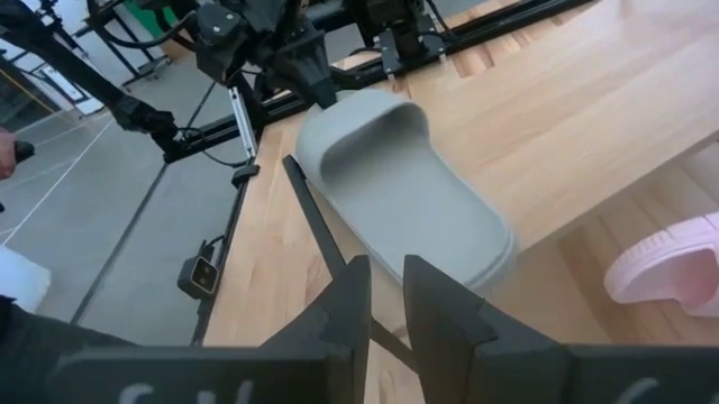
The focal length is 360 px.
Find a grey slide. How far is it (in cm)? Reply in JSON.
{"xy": [412, 211], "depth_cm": 24.4}
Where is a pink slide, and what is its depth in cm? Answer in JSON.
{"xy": [665, 268], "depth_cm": 25.0}
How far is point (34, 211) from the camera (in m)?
3.473
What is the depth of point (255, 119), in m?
0.806
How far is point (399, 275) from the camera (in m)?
0.216
